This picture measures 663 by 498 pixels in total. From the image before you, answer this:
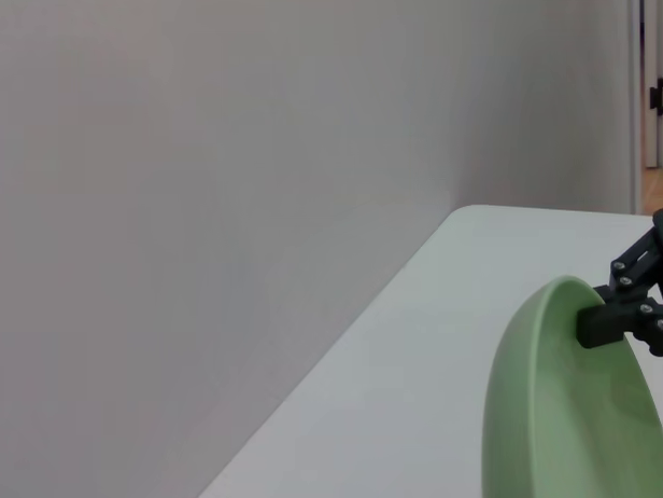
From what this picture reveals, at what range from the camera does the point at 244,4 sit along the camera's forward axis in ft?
1.494

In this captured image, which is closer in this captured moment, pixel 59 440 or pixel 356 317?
pixel 59 440

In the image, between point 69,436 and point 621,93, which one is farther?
point 621,93

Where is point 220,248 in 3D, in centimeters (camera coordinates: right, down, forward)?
(-7.9, 0.0, 46.2)

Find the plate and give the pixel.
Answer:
[570,418]

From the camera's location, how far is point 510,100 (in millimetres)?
859

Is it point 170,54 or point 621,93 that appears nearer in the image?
point 170,54

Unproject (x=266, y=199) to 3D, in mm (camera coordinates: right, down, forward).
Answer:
(-49, -37, 496)

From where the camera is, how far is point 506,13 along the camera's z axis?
81.8 centimetres

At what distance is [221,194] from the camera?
458 mm

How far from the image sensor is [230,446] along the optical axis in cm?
49.2

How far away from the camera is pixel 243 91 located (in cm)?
46.5

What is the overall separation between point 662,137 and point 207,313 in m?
2.174

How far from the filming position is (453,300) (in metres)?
0.603

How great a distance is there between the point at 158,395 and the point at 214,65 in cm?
22.1

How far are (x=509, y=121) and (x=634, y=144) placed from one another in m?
0.716

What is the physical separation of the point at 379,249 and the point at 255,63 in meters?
0.233

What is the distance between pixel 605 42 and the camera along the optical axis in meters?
1.180
